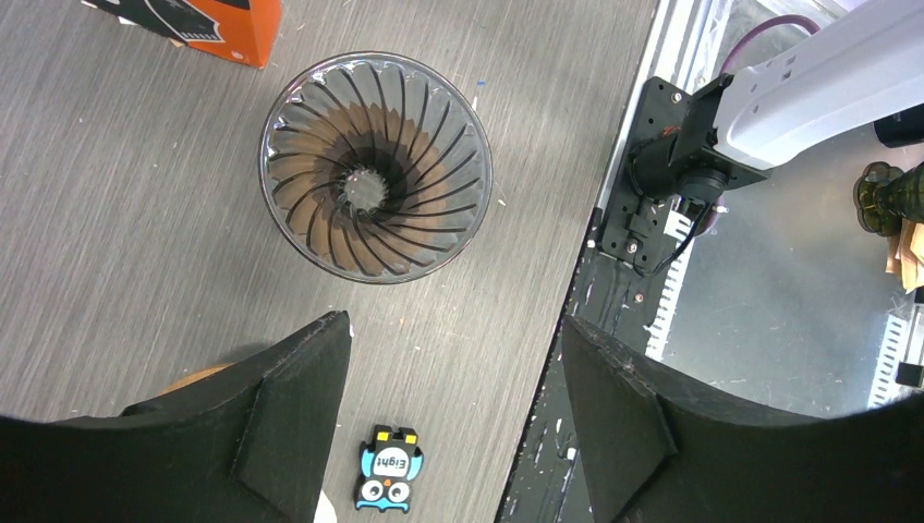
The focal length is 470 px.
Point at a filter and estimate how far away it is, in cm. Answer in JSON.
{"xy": [376, 153], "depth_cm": 28.0}
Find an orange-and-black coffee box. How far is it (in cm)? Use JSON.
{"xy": [226, 27], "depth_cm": 32.9}
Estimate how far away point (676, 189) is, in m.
0.413
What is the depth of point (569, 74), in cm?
47.9
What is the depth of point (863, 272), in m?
0.606
